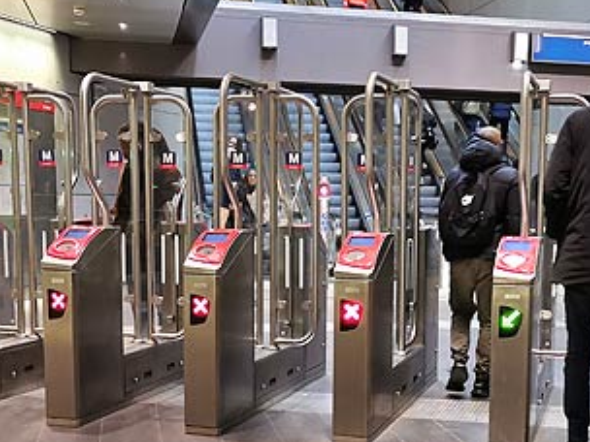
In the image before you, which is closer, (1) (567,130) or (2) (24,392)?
(1) (567,130)

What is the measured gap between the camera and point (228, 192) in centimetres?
432

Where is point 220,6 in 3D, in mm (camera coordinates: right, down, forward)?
(-854, -2532, 9551)

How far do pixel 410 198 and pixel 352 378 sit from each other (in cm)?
143

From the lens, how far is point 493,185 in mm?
4119

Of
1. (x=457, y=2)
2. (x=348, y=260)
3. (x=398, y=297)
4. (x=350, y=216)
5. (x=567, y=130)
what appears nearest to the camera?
(x=567, y=130)

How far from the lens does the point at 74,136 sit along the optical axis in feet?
22.2

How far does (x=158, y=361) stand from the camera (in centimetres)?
485

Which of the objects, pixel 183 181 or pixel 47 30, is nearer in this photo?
pixel 183 181

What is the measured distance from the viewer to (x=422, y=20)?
9.91 metres

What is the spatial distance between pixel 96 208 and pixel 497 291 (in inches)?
92.8

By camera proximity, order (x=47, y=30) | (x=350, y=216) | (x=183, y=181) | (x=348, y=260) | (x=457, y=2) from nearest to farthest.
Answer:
(x=348, y=260) < (x=183, y=181) < (x=47, y=30) < (x=350, y=216) < (x=457, y=2)

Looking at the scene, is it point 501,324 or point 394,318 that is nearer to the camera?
point 501,324

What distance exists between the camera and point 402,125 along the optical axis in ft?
13.9

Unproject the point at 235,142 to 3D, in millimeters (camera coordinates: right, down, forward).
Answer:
(-604, -837, 8594)

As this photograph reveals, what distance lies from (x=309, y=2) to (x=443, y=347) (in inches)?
349

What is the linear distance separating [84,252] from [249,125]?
7.36 ft

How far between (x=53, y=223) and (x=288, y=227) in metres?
3.07

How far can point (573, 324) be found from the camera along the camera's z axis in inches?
124

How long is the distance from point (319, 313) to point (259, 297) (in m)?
0.59

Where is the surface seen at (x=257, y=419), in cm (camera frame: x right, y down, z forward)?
(-18, 101, 413)

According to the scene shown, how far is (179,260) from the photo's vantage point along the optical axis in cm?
545

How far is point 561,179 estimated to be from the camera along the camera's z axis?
3.12m
